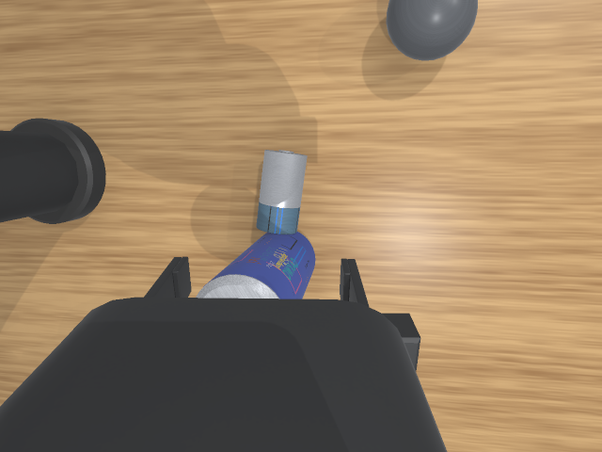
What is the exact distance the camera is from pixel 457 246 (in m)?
0.305

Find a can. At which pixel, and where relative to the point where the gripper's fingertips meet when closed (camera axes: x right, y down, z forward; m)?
[266,270], offset (-0.004, 0.004, 0.048)

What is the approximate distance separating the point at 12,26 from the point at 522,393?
1.736 feet

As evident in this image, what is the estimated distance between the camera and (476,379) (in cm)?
32.3

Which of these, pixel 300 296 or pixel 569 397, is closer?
pixel 300 296

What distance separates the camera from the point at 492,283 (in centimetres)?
30.7

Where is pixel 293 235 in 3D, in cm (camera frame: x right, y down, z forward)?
(-0.6, 0.8, 30.1)

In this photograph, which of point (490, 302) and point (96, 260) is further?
point (96, 260)

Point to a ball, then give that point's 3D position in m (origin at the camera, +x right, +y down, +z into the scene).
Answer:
[430,25], at (0.078, -0.121, 0.232)

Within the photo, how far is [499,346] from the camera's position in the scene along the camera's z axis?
1.034 ft

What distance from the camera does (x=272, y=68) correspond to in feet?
0.988

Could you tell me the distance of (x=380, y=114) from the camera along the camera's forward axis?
0.969ft

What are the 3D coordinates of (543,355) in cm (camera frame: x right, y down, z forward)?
(19.6, 10.5, 31.1)

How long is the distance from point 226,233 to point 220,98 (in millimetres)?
112

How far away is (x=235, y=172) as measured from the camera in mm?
321

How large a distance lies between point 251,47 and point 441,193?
0.187 metres

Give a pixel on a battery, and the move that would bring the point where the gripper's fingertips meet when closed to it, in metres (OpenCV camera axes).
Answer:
(280, 191), offset (0.000, -0.046, 0.120)

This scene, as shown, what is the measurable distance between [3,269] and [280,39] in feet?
1.120

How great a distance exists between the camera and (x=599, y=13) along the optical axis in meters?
0.262

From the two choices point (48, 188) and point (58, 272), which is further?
point (58, 272)
